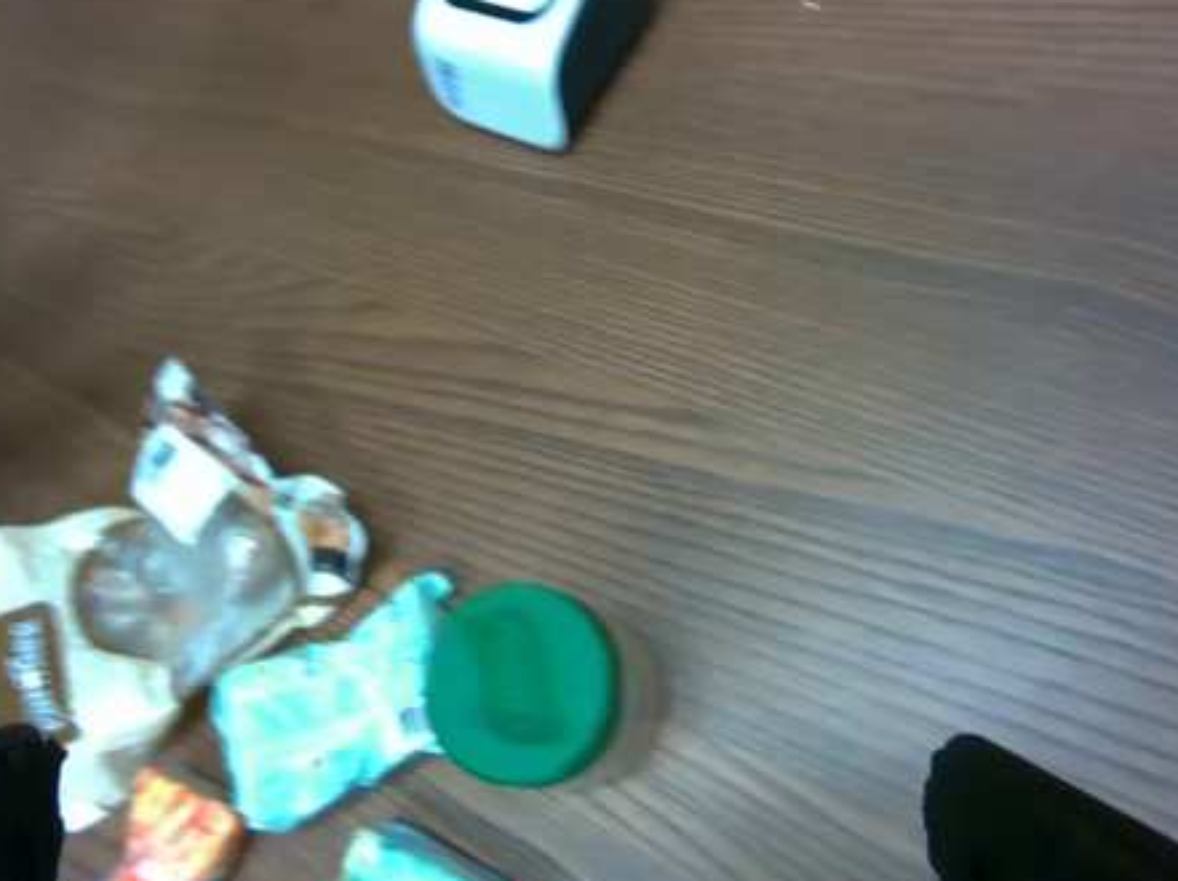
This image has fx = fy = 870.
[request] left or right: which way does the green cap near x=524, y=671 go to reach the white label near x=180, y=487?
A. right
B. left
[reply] B.
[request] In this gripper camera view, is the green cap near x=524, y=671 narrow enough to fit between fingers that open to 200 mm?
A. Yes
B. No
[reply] A.
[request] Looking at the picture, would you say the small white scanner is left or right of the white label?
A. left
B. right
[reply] B.
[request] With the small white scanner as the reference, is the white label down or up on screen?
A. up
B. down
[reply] B.
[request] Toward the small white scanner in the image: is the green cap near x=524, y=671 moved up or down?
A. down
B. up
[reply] B.
